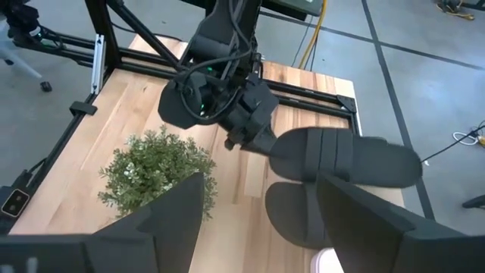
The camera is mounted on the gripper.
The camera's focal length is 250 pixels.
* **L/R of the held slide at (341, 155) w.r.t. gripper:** right
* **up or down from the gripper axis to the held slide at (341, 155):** down
